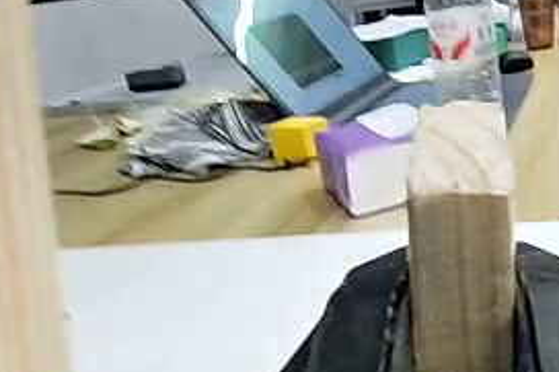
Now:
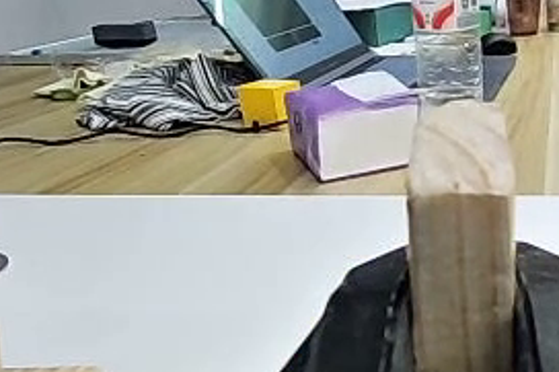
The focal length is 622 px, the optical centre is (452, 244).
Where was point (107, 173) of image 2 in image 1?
[153, 221]
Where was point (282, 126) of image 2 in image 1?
[312, 162]
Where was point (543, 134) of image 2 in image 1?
out of view
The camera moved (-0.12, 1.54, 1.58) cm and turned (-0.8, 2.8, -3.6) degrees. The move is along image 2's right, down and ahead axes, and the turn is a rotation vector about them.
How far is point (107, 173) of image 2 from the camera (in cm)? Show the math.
Same point in image 1: (153, 221)
Lens distortion: small
Corrected for the turn = (153, 221) rotated by (0.8, -2.8, 3.6) degrees = (117, 191)
Disparity in y = 191 - 173 = 18 px
Pixels from centre = 191 - 244 = -53 px
Depth = (focal length * move down - pixels from centre * move ahead) / disparity = (622 * 1.54 - (-53) * 1.58) / 18 = (957.88 - (-83.74)) / 18 = 1041.62 / 18 = 57.9 cm
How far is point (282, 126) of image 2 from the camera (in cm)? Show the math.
Same point in image 1: (312, 162)
Lens distortion: small
Corrected for the turn = (312, 162) rotated by (0.8, -2.8, 3.6) degrees = (285, 142)
Disparity in y = 142 - 126 = 16 px
Pixels from centre = 142 - 244 = -102 px
Depth = (focal length * move down - pixels from centre * move ahead) / disparity = (622 * 1.54 - (-102) * 1.58) / 16 = (957.88 - (-161.16)) / 16 = 1119.04 / 16 = 69.9 cm
